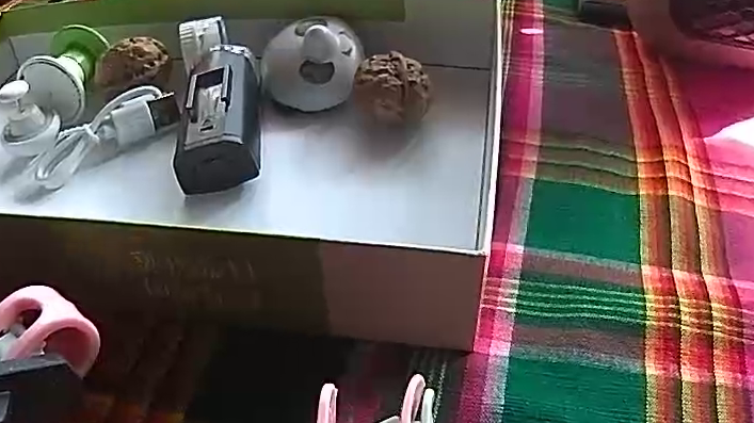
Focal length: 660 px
Suppose the camera were aimed squarely at the walnut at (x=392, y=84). Which way, right or left, should it pan to center the pink clip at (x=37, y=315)? Left
After mirroring the image horizontally, which of the two has the larger x coordinate, the pink clip or the walnut? The pink clip
If a function returns true when its first argument is farther from the camera, does `check(the walnut, the pink clip)` return true? Yes
If a level laser beam moves downward across the image from its top, which of the walnut or the pink clip does it cross first? The walnut
After applying np.flipud to the image, which would appear higher, the walnut or the pink clip? The pink clip
